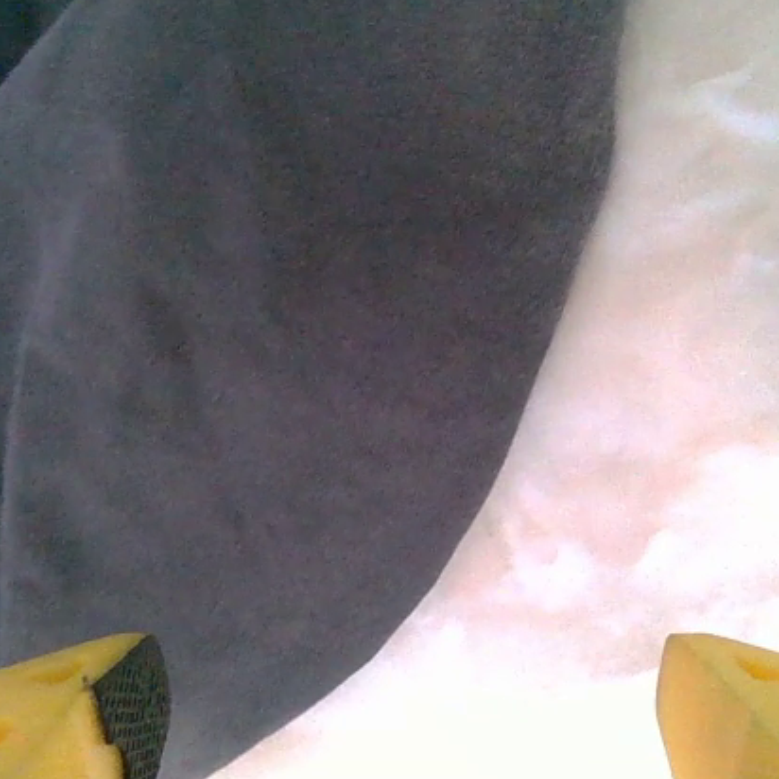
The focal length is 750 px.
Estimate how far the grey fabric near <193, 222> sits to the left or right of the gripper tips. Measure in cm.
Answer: 4.6 cm to the left, roughly.
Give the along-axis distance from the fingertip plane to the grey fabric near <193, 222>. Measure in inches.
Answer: About 3.6 in along the axis.
